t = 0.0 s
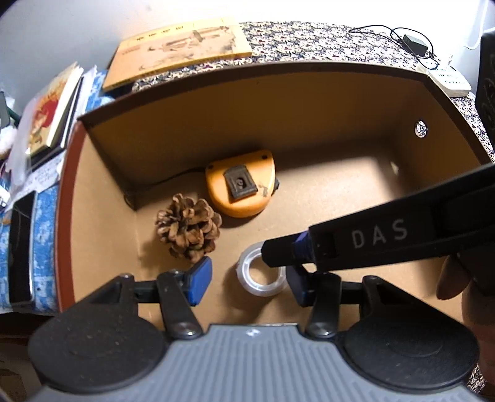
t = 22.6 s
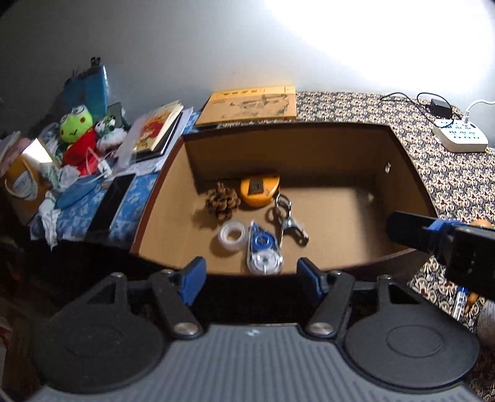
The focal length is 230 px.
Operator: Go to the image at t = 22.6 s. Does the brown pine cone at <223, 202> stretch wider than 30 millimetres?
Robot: yep
